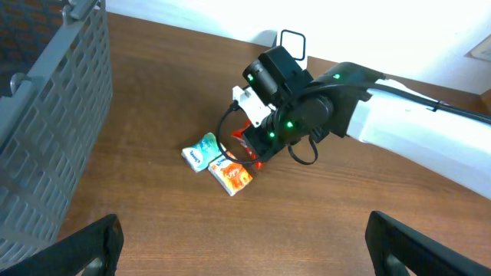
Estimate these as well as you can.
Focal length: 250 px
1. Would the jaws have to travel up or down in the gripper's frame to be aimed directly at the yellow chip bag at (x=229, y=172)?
down
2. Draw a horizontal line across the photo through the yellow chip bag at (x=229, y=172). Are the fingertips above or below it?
below
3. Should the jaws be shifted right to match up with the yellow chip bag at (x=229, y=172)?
no
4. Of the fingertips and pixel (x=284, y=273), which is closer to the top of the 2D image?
the fingertips
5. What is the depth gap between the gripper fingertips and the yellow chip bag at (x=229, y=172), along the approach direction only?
~334 millimetres
